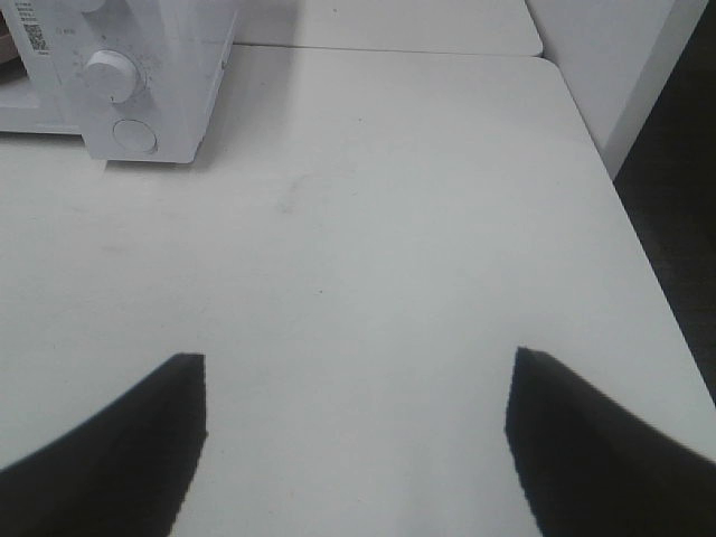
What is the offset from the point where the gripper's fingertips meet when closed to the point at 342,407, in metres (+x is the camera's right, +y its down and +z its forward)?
(-0.010, 0.079, 0.262)

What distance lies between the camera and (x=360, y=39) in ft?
2.337

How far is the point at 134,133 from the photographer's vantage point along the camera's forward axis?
0.489 metres

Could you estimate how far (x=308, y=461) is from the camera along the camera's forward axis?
0.357 metres

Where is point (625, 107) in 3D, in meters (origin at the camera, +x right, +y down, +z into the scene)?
(0.265, -0.137, 0.556)

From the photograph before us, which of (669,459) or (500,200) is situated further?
(500,200)

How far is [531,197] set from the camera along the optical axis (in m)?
0.534

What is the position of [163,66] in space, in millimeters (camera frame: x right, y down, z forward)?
(-152, -141, 441)

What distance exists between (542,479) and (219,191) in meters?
0.452

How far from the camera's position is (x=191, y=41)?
0.491 m

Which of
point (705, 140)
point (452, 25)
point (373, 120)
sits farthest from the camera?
point (705, 140)

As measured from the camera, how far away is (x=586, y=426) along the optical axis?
87 millimetres

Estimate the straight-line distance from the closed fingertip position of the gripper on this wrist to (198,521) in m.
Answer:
0.266

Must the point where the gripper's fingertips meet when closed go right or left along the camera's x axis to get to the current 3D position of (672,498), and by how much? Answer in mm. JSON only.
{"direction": "right", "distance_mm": 37}

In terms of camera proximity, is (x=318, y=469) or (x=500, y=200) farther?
(x=500, y=200)

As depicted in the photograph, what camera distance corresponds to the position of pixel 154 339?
411 mm

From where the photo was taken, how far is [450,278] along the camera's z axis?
462 millimetres

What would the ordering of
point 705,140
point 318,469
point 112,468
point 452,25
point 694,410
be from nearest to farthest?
point 112,468
point 318,469
point 694,410
point 452,25
point 705,140

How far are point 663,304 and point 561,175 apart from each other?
0.534 feet

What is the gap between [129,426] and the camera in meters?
0.085

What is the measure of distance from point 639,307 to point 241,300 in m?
0.319

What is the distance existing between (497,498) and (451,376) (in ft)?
0.278

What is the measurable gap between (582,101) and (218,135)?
15.99 inches

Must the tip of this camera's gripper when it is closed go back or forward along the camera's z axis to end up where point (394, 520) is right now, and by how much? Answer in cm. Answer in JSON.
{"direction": "forward", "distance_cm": 21.6}

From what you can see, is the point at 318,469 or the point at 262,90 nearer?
the point at 318,469

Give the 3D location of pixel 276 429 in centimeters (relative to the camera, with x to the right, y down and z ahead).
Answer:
(-5.3, 12.1, 37.0)

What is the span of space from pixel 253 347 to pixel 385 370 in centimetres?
9.8
